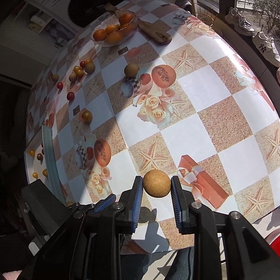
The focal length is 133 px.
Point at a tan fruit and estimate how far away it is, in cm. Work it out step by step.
Pixel: (156, 183)
Edges: (143, 183), (170, 183)
Apparent size = 170 − 143 = 27 px
True size ≈ 2.3 cm
Distance from the camera = focal length × true size ÷ apparent size = 133 × 2.3 ÷ 27 = 11.3 cm
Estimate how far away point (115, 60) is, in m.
0.241
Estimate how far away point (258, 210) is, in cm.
14.0
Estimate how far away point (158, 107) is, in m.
0.204
